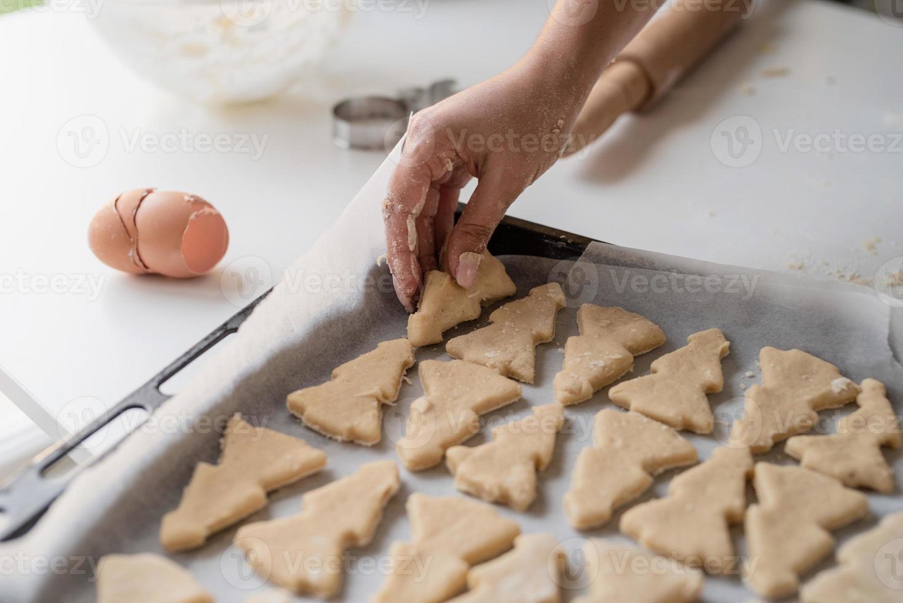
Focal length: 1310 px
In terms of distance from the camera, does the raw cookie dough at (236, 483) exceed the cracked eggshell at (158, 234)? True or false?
false
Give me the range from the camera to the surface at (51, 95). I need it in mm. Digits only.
835
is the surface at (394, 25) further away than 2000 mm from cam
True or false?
false
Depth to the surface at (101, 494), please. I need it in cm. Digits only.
49.9
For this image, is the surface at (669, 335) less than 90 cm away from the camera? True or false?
true
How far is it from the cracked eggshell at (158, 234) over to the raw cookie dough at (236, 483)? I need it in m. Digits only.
0.159
